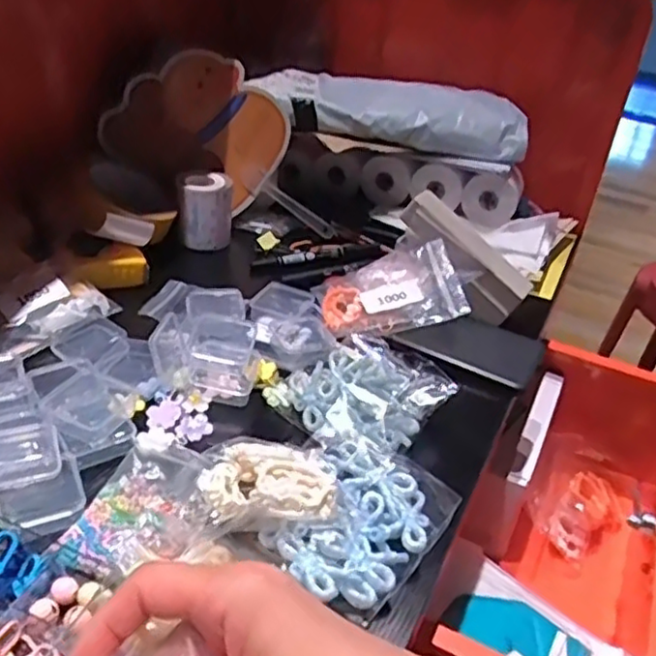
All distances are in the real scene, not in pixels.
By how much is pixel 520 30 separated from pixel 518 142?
187mm

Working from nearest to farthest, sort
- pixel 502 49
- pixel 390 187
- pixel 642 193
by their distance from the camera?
pixel 390 187, pixel 502 49, pixel 642 193

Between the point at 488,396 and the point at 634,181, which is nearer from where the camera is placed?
the point at 488,396

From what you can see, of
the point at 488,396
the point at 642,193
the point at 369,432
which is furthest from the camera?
the point at 642,193

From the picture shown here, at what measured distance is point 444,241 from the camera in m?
0.574

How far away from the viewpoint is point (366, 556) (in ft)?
1.211

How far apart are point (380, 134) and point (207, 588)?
1.682ft

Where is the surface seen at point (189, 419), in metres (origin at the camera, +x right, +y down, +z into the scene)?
(-0.095, 0.062, 0.463)

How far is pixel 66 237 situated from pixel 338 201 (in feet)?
1.002

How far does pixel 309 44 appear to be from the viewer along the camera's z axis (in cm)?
78.0

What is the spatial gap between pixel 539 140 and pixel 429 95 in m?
0.227

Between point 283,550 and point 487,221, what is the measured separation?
458 millimetres

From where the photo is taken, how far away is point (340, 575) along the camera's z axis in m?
0.352

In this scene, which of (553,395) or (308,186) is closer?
(553,395)

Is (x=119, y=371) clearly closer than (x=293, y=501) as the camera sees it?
No

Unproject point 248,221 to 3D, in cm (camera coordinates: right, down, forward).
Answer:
(-8.4, -11.2, 71.2)

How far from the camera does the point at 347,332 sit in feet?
1.796

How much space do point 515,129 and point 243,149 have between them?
274mm

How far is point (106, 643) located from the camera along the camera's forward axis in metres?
0.281

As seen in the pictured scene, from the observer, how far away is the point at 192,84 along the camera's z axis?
2.127 ft

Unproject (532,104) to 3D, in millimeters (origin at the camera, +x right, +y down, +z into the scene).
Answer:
(254, -278, 843)

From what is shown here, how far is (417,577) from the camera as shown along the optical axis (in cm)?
38.6

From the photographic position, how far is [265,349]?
54.3 centimetres
